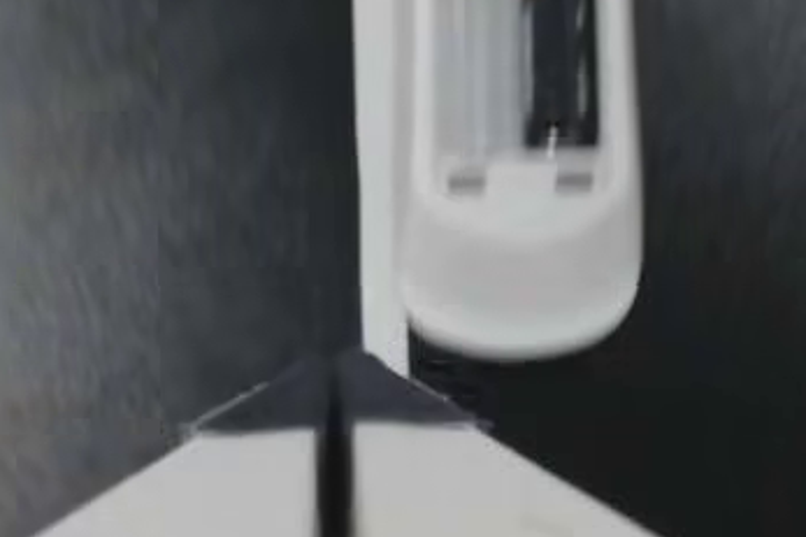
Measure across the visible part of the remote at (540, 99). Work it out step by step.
Actual size ≈ 4.1 cm
Edges: (412, 99), (635, 99)
Size in the image = 635 - 412 = 223 px
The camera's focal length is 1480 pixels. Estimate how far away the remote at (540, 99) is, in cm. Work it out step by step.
Depth = focal length · actual size / size in the image = 1480 · 4.1 / 223 = 27.2 cm
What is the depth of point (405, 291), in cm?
28.8
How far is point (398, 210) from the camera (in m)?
0.290
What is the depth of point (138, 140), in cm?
30.1
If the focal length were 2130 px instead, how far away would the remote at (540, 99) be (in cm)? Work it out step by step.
Depth = focal length · actual size / size in the image = 2130 · 4.1 / 223 = 39.2 cm
